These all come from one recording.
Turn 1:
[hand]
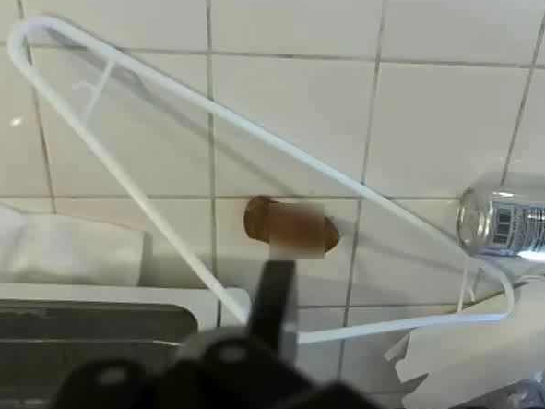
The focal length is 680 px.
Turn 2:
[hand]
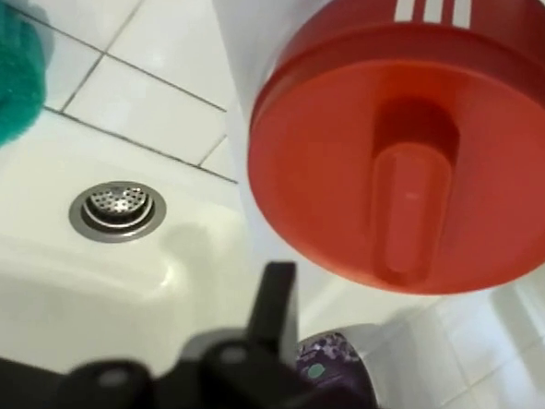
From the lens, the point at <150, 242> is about nine hundred four millimetres away.
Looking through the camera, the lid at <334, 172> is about two hundred thirty-three millimetres away.
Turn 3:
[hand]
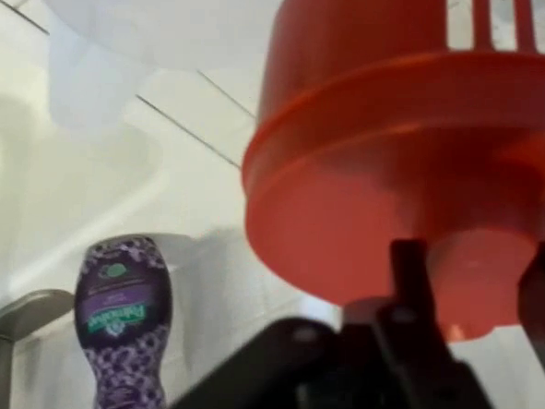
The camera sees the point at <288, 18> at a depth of one hundred seventy-nine millimetres.
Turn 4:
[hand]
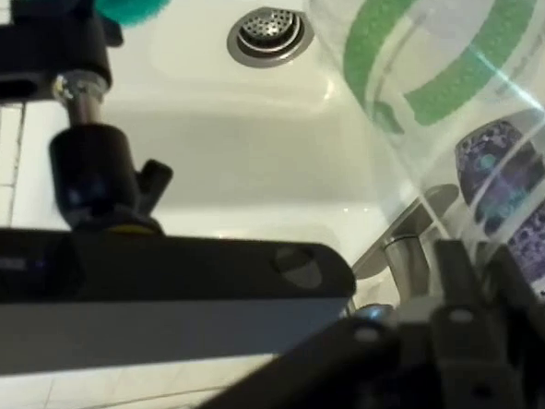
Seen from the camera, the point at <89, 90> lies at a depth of two hundred sixty-eight millimetres.
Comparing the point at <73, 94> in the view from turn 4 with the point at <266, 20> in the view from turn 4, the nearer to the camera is the point at <73, 94> in the view from turn 4.
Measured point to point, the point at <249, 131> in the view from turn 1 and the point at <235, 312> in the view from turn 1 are one hundred thirty-five millimetres apart.
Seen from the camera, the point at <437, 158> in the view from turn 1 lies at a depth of five hundred three millimetres.
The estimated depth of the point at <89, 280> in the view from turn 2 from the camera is nine hundred twenty-three millimetres.
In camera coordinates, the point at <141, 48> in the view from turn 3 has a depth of two hundred ninety-seven millimetres.
